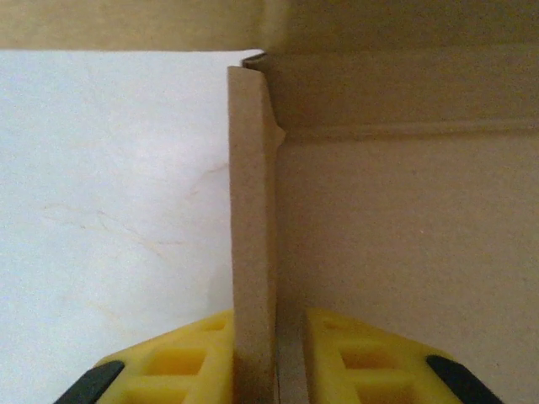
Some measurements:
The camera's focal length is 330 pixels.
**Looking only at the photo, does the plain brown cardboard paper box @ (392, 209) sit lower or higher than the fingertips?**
Higher.

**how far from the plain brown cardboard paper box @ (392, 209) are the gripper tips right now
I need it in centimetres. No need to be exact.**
6 centimetres.

